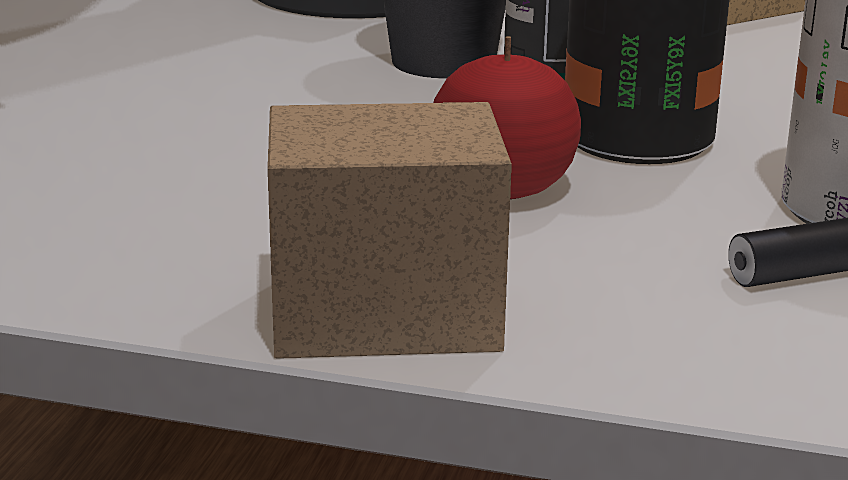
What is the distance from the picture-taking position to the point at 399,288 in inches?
19.79

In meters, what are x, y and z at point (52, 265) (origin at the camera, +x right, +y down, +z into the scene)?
(-0.147, 0.010, 0.577)

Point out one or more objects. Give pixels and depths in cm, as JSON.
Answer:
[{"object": "box", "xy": [387, 229], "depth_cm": 49.3}]

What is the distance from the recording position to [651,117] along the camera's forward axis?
66.8 centimetres

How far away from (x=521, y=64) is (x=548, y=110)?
0.026m

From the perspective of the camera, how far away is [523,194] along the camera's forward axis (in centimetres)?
62.8

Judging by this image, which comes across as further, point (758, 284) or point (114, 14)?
point (114, 14)

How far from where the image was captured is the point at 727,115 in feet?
2.443

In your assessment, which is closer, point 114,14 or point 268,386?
point 268,386

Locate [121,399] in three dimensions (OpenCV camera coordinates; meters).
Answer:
(-0.110, 0.058, 0.528)

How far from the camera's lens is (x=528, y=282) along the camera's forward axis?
1.864ft

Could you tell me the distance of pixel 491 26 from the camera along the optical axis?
0.789 meters

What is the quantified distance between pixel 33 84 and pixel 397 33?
0.646 ft

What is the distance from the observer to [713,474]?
477 millimetres

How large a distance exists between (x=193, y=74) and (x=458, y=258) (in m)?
0.339

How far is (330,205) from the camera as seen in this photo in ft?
1.599

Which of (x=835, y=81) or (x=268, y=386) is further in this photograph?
(x=835, y=81)

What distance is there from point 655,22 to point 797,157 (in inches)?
3.53
